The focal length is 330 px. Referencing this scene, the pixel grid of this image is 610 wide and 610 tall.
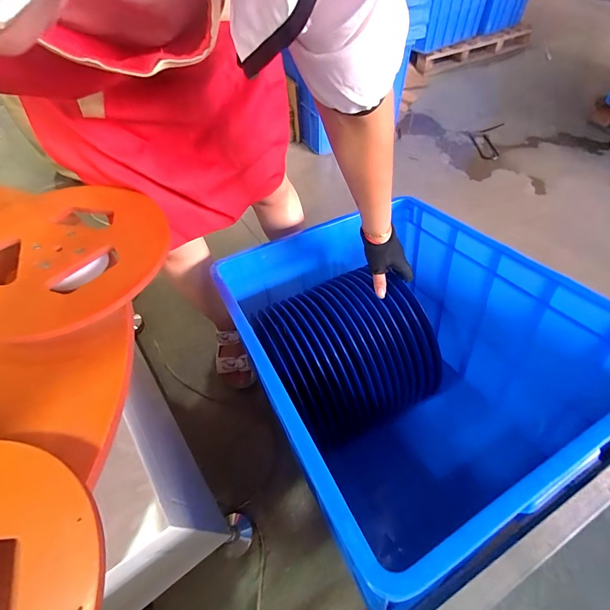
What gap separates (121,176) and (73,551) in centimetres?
46.3

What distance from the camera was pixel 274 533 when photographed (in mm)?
685

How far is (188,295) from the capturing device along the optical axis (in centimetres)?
77.5

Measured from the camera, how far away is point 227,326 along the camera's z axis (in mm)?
893

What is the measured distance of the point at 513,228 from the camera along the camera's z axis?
1381 mm

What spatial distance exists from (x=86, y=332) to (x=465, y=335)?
2.354ft

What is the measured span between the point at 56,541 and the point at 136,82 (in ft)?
1.60

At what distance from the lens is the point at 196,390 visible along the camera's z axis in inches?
35.51

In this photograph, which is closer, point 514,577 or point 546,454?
point 514,577

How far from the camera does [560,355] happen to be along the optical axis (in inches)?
21.10

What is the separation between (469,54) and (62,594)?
280.0cm

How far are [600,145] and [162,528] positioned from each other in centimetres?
226.3

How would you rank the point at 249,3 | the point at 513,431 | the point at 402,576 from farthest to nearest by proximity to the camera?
the point at 513,431
the point at 402,576
the point at 249,3

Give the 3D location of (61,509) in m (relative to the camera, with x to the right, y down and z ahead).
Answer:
(-0.200, 0.170, 0.290)

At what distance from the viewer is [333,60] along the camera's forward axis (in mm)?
278

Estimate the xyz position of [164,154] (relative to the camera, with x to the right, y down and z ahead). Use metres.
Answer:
(-0.210, -0.227, 0.538)

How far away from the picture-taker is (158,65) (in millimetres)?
216

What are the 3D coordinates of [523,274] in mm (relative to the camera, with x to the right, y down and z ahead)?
(379, -52, 544)

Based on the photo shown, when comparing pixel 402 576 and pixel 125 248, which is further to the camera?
pixel 125 248

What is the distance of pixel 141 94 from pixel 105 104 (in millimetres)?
43

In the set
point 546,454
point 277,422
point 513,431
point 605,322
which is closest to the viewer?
point 605,322

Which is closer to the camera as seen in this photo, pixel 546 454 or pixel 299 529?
pixel 546 454

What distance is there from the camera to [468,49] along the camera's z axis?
205.6 cm
